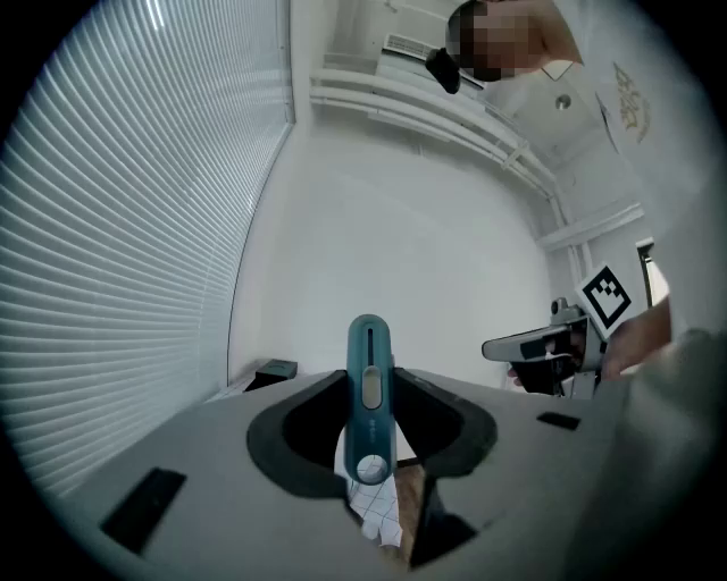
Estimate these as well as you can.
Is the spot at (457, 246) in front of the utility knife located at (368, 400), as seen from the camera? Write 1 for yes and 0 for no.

0

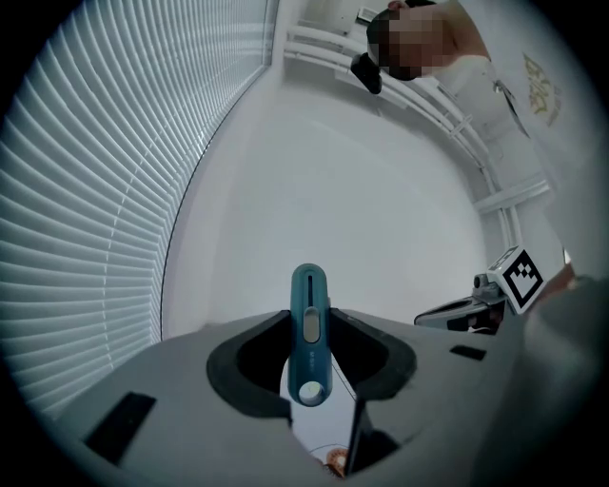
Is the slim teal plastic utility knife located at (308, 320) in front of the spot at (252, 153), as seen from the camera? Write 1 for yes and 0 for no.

1

